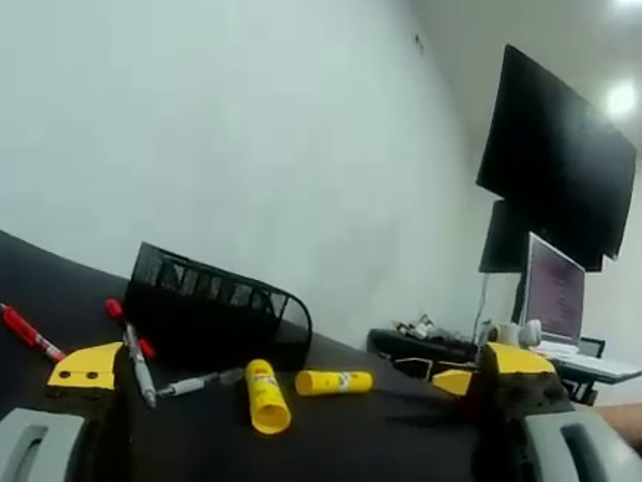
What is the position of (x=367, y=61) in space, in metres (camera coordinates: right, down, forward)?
(0.193, -0.696, 1.070)

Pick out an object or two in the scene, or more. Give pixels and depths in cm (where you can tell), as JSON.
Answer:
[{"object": "black mesh holder", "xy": [217, 299]}, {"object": "lit screen", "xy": [551, 285], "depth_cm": 57.8}, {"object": "white wall", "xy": [193, 78], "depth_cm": 57.8}, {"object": "dark monitor", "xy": [557, 152], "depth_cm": 57.8}, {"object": "cluttered desk", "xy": [443, 336]}]

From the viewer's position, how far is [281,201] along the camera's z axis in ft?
2.792

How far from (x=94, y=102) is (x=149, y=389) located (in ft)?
1.717

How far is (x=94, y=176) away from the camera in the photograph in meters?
0.462

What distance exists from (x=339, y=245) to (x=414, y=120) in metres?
0.821

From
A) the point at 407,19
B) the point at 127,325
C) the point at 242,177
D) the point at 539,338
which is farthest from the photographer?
the point at 407,19

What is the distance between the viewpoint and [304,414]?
0.264m

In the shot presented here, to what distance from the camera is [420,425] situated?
30.4 cm

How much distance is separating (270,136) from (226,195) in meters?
0.203

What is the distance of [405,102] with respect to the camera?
135.0cm

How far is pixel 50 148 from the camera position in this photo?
0.377 metres

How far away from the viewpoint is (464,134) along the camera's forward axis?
2138mm

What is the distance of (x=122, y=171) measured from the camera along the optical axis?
1.662 feet

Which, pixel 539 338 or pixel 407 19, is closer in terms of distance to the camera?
pixel 539 338

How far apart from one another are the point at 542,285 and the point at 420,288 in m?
1.184

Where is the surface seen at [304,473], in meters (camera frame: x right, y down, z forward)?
(-0.008, 0.153, 0.163)

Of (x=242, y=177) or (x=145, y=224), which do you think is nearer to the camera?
(x=145, y=224)
